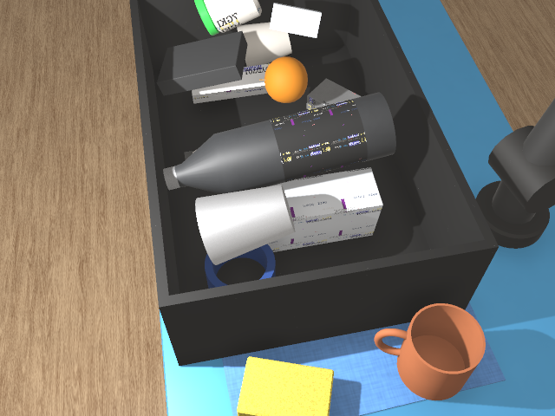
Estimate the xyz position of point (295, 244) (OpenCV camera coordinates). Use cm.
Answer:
(2.6, 5.5, 90.9)

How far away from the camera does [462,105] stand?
3.625ft

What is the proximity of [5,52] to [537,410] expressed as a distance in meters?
2.024

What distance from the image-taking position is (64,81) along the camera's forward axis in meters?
2.046

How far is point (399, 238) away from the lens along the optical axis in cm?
92.9

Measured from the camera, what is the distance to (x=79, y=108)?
196.9 centimetres

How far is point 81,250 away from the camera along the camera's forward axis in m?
1.651

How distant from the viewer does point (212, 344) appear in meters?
0.781

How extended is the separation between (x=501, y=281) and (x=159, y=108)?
0.640m

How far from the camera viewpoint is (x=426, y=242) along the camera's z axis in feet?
3.036

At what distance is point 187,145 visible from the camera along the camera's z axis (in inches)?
41.06

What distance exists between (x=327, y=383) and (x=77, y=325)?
948 millimetres

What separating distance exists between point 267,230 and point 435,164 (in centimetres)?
25.7

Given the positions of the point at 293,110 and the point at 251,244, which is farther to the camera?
the point at 293,110

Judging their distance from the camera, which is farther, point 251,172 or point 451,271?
point 251,172

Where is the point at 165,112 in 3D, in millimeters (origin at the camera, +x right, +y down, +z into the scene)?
(-199, -170, 1089)

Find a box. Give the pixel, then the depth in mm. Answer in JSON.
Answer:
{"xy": [203, 63], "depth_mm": 964}

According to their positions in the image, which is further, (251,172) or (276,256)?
(276,256)
